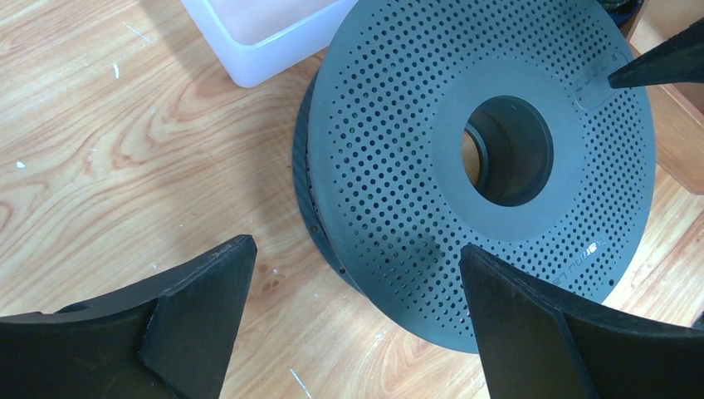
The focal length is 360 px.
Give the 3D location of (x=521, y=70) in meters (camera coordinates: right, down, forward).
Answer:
(0.081, -0.066, 0.177)

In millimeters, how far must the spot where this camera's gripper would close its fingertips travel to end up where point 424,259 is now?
33

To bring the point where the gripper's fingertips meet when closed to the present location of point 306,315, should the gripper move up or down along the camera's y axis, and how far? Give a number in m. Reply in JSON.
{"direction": "down", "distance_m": 0.048}

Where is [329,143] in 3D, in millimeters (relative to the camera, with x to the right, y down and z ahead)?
(-12, -25, 149)

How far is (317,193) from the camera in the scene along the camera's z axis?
147 millimetres

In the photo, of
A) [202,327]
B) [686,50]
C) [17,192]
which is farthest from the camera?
[17,192]

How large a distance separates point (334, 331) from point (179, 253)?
0.100 metres

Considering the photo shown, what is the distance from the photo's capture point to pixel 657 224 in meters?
0.297

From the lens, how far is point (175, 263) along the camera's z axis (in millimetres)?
193

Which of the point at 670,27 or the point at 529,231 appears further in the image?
the point at 670,27

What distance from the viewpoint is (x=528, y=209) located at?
0.587 feet

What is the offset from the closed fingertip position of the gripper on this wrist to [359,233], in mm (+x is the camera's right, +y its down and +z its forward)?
(1, -5, 3)

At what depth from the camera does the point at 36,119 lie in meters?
0.174

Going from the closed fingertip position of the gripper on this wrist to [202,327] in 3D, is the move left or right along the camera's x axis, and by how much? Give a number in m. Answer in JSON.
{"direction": "left", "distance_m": 0.044}

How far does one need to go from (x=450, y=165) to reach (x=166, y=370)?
13.3cm

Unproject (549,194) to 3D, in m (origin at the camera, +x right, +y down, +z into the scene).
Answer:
(0.098, -0.005, 0.183)

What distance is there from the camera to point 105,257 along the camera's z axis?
183mm

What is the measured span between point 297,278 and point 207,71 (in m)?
0.127

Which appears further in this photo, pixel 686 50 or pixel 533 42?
pixel 533 42

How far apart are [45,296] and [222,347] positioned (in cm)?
12.5

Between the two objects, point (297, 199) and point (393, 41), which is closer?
point (393, 41)

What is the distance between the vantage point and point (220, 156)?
0.199 metres

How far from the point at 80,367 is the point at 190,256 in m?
0.145

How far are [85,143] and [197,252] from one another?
7.8 cm

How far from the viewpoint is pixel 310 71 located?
21.3cm

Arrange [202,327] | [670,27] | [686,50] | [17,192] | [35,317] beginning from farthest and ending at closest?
[670,27] > [17,192] > [686,50] > [202,327] > [35,317]

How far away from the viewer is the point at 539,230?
180mm
